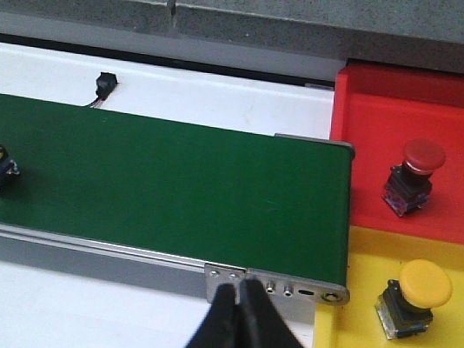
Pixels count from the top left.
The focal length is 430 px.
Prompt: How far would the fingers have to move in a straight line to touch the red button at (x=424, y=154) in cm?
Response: About 33.5 centimetres.

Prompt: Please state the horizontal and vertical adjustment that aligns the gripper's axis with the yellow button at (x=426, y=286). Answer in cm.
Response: Right by 13.4 centimetres, then down by 10.0 centimetres.

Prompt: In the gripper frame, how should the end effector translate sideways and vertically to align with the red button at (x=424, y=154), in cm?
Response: Right by 16.7 centimetres, then down by 3.0 centimetres.

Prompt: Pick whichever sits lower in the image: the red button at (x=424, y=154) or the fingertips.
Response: The fingertips.

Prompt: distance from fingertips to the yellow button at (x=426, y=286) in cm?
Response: About 24.4 centimetres.

